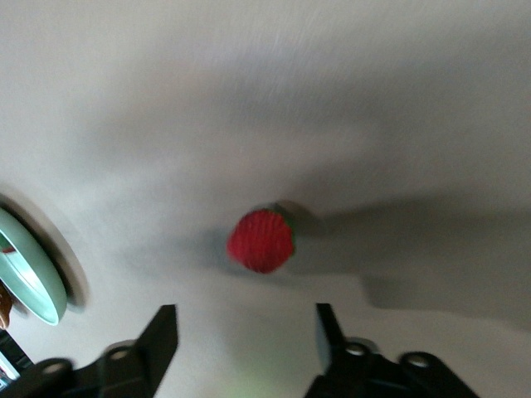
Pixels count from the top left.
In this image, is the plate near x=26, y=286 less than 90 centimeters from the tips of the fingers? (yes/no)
yes
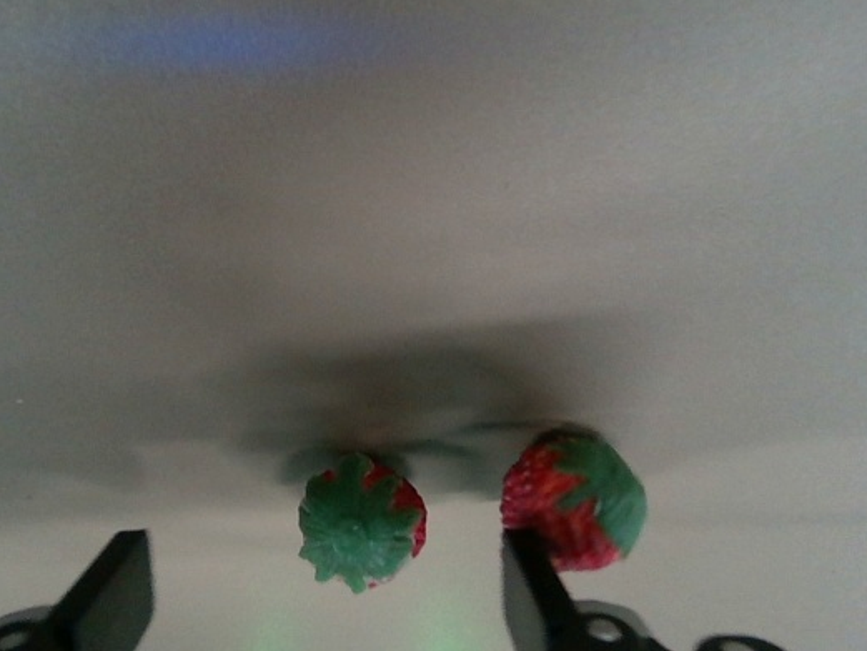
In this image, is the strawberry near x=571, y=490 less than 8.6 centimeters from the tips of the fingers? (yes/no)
yes
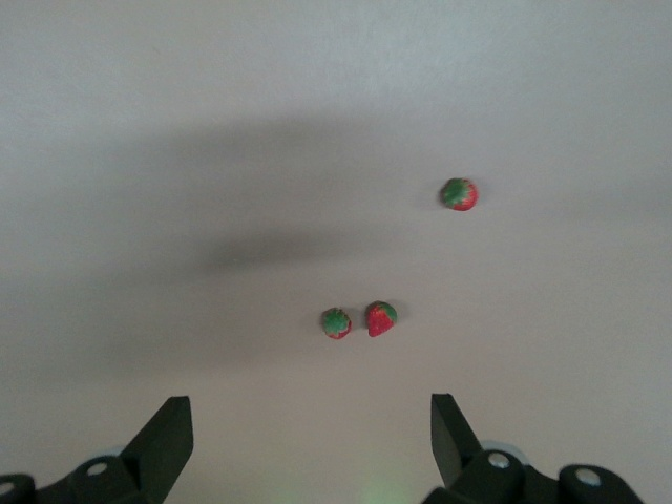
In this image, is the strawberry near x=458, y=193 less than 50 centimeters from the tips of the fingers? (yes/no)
yes
